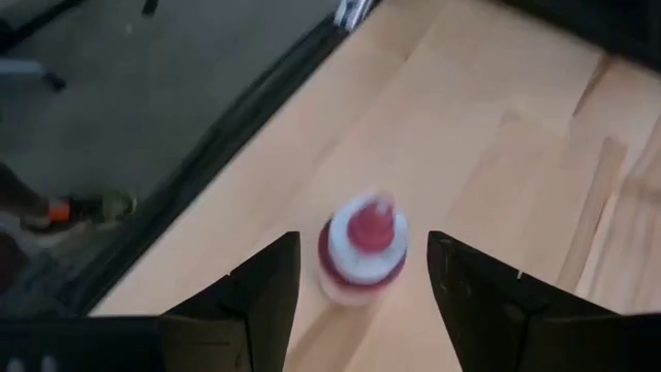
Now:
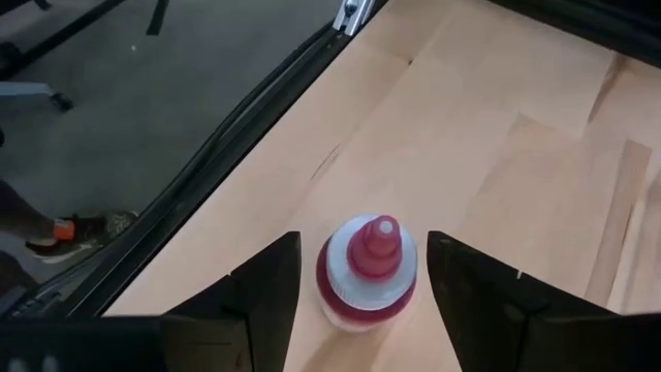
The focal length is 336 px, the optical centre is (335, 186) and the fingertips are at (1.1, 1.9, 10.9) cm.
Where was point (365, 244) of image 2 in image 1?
[364, 219]
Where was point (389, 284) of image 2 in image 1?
[383, 256]
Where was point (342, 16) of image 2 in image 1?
[343, 9]
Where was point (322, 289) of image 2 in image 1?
[322, 263]
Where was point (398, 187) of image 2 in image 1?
[392, 172]
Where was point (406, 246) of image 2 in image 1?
[399, 224]
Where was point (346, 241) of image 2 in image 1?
[347, 217]
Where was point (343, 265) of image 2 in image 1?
[343, 239]
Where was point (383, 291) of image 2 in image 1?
[377, 262]
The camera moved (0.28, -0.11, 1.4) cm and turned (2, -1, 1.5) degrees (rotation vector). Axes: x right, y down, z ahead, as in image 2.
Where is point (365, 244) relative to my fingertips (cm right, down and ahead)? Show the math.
Match in image 1: (364, 219)
Lens distortion: small, but the shift is too small to rely on once the turn is undone
Depth by eye ≈ 8.7 cm
Right of the camera = (x - centre x) · depth / focal length = (365 - 335) · 8.7 / 336 = 0.8 cm
Down from the camera = (y - centre y) · depth / focal length = (244 - 186) · 8.7 / 336 = 1.5 cm
Offset = (right, down, depth) - fingertips = (0.8, 1.5, 8.7) - (1.1, 1.9, 10.9) = (-0.3, -0.4, -2.2) cm
Is that point where the fingertips would close? maybe
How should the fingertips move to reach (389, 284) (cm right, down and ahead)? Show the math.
Match in image 1: (383, 256)
Lens distortion: small
Without the rotation = (383, 256) rotated by (-2, 1, -1.5) degrees = (391, 267)
Disparity in y = 267 - 284 = -17 px
Pixels from centre = 267 - 186 = 81 px
Depth = (focal length · move down - pixels from centre · move ahead) / disparity = (336 · (-0.11) - 81 · 1.4) / (-17) = (-36.96 - 113.4) / (-17) = -150.36 / (-17) = 8.8 cm
Right of the camera = (x - centre x) · depth / focal length = (389 - 335) · 8.8 / 336 = 1.4 cm
Down from the camera = (y - centre y) · depth / focal length = (284 - 186) · 8.8 / 336 = 2.6 cm
Offset = (right, down, depth) - fingertips = (1.4, 2.6, 8.8) - (1.1, 1.9, 10.9) = (0.3, 0.7, -2.1) cm
Is that point where the fingertips would close? yes
